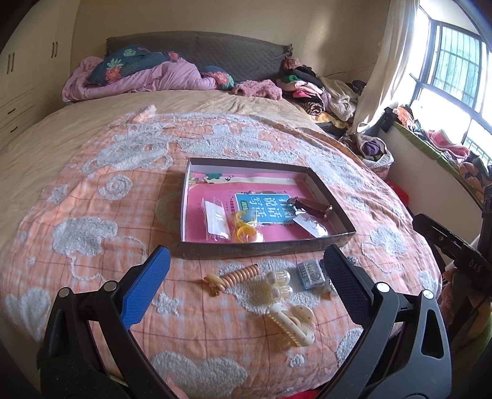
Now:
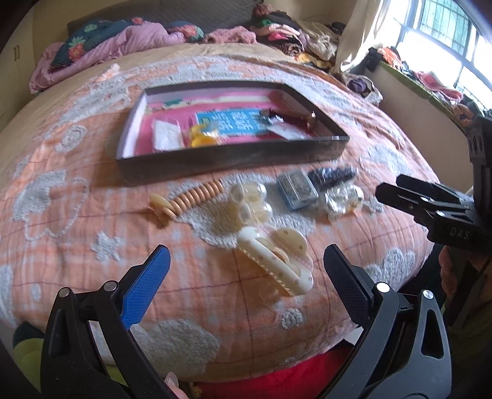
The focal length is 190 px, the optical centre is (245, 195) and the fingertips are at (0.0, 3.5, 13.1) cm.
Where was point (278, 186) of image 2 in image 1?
[297, 270]
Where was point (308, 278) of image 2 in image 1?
[311, 336]
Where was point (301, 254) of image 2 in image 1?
[308, 322]
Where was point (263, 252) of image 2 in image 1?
[285, 319]
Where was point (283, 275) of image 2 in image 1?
[295, 334]
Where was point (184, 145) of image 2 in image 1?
[229, 230]
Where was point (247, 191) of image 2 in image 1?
[278, 278]
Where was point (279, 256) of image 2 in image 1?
[294, 322]
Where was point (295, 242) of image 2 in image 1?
[306, 314]
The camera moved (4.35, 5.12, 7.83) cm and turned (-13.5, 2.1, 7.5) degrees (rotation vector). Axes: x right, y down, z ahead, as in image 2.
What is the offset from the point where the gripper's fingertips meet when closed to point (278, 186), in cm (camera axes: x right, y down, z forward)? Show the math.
In image 1: (297, 270)
Lens distortion: too large to triangulate
Estimated depth ≈ 21.8 cm
Right of the camera = (x - centre x) · depth / focal length = (278 - 245) · 21.8 / 190 = 3.8 cm
Down from the camera = (y - centre y) · depth / focal length = (186 - 195) · 21.8 / 190 = -1.0 cm
From the fingertips = (right, down, depth) - fingertips = (3.8, -1.0, 21.8) - (0.0, 3.5, 13.1) = (3.8, -4.5, 8.7) cm
Is that point where the fingertips would close? no
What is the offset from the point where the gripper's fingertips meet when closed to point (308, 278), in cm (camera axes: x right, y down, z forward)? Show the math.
In image 1: (311, 336)
Lens distortion: too large to triangulate
Estimated depth ≈ 13.6 cm
Right of the camera ≈ 5.0 cm
Down from the camera ≈ 6.6 cm
From the fingertips = (right, down, depth) - fingertips = (5.0, 6.6, 13.6) - (0.0, 3.5, 13.1) = (5.0, 3.1, 0.5) cm
Is that point where the fingertips would close? no
